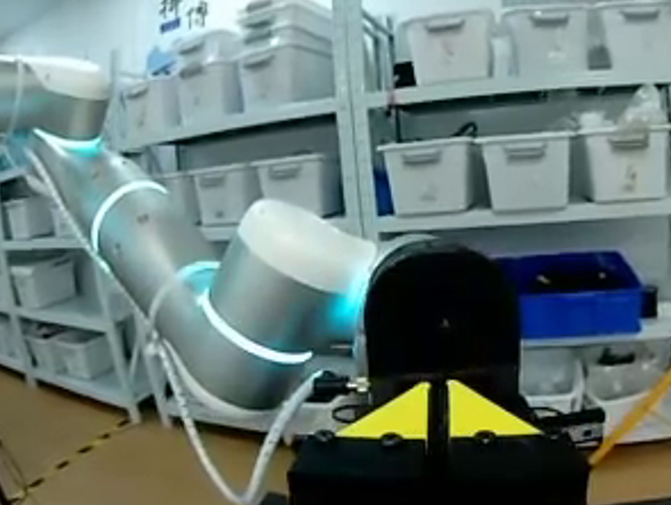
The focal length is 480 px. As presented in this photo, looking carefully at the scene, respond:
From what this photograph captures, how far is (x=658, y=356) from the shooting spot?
1.586 metres

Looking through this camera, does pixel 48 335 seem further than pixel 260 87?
Yes

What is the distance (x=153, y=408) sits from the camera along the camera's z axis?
2430 millimetres

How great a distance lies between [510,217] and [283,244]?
3.958 ft

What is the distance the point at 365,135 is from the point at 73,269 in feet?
7.883

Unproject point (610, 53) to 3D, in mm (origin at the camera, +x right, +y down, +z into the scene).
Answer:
(845, -630, 1235)

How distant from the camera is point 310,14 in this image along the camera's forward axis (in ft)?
5.500

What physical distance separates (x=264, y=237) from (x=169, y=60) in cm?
253.7

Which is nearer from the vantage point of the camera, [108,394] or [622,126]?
[622,126]

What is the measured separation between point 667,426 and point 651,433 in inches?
2.56

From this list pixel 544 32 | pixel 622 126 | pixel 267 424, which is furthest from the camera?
pixel 267 424

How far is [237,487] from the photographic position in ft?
5.501

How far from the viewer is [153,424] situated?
7.350 feet

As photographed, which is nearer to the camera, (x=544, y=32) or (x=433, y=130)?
(x=544, y=32)

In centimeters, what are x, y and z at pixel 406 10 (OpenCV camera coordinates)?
(27.7, -107.4, 192.8)

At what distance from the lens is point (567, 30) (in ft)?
4.160

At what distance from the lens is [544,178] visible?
4.261ft

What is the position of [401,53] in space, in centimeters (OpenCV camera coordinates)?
(25.6, -84.0, 189.7)

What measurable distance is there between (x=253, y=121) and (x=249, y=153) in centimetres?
54.4

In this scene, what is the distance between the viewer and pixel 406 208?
5.020ft

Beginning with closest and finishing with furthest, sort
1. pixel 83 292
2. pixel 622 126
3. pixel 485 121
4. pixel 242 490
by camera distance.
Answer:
1. pixel 622 126
2. pixel 242 490
3. pixel 485 121
4. pixel 83 292

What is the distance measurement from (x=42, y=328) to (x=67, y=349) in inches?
18.85

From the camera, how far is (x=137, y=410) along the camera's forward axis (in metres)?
2.299
